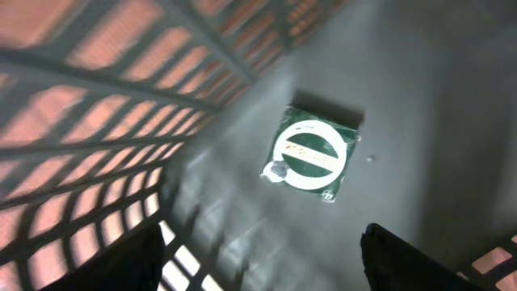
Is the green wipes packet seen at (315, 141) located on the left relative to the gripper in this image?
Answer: No.
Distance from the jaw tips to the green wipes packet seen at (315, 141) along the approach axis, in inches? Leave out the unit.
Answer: 5
